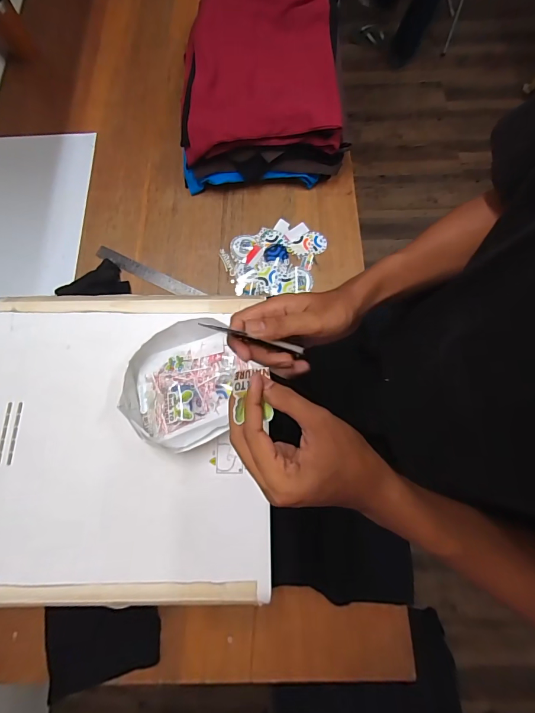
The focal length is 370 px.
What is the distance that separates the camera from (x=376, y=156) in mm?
1637

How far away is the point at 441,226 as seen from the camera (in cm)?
39.5

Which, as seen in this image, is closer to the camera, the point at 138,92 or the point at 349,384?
the point at 349,384

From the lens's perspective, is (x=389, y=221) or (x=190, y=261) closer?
(x=190, y=261)

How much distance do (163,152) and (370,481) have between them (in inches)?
31.37

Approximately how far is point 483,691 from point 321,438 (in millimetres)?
1542

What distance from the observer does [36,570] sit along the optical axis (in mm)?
538

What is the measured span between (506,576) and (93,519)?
469 mm

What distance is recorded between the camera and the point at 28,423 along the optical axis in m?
0.56

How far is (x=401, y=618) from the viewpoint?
669 mm

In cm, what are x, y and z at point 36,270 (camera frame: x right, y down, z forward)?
(-50.1, -20.1, 76.4)

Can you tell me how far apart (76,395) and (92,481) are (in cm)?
11.9

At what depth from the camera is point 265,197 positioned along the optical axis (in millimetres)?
765

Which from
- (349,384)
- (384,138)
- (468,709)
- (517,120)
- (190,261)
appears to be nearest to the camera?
(517,120)

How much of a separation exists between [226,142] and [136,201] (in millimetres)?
261

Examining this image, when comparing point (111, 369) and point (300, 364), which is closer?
point (300, 364)

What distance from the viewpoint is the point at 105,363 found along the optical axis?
0.56 metres

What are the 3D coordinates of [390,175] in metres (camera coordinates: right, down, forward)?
(0.600, -0.902, 1.633)

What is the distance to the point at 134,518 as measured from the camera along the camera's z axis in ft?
1.77

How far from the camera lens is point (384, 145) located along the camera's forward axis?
165.1 cm

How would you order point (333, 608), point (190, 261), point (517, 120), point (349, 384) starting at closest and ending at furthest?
point (517, 120) < point (349, 384) < point (333, 608) < point (190, 261)

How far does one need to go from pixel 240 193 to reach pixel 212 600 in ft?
2.31

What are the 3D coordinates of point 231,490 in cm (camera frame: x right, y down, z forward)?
(-4.9, 16.3, 54.4)
